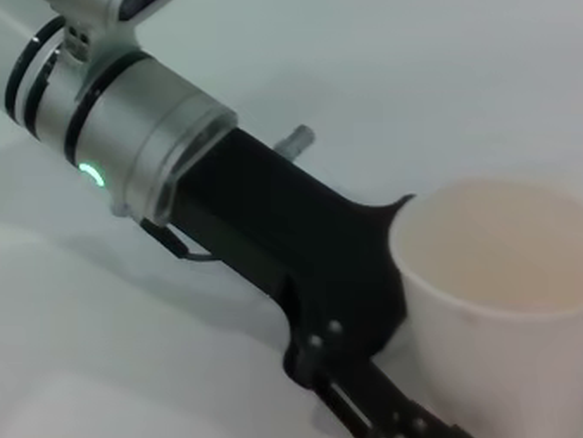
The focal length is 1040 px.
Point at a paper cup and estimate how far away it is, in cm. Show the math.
Position in the image: (511, 266)
Edges: (458, 422), (526, 185)
Size in pixels = sqrt((526 - 458)**2 + (422 - 185)**2) = 247 px
Real size ~ 8.7 cm
Distance = focal length * real size / size in pixels = 1040 * 8.7 / 247 = 36.6 cm
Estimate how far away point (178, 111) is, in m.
0.41
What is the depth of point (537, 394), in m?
0.35
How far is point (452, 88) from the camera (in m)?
0.59
